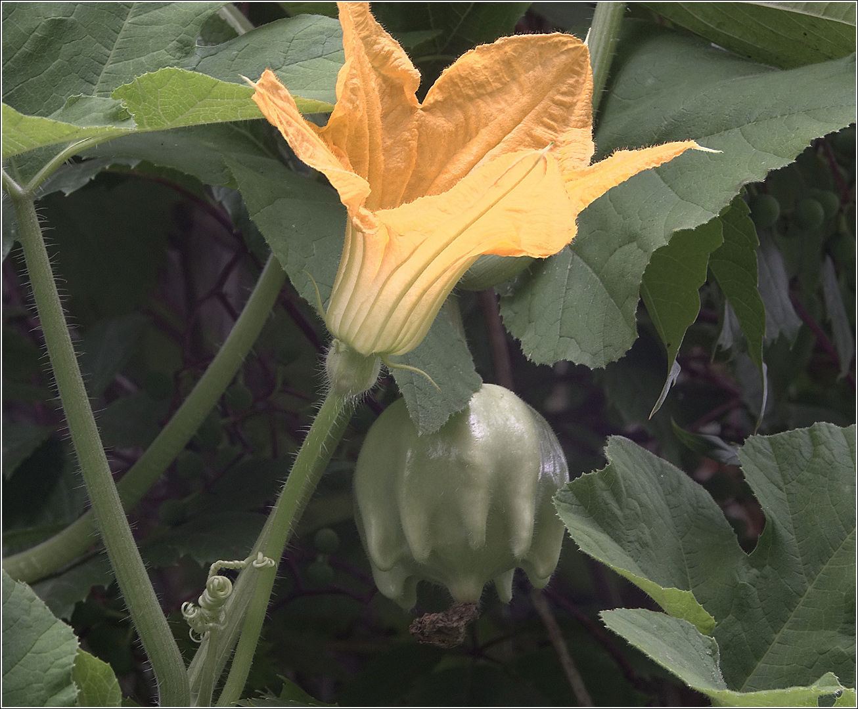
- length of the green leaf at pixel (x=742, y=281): 10.3 cm.
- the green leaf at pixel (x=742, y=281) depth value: 61.2 cm.
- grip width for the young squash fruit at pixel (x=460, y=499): 8.8 cm.
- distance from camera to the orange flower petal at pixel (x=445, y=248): 43.9 cm.
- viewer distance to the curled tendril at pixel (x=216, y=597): 48.8 cm.
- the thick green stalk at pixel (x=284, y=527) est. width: 1.0 cm.
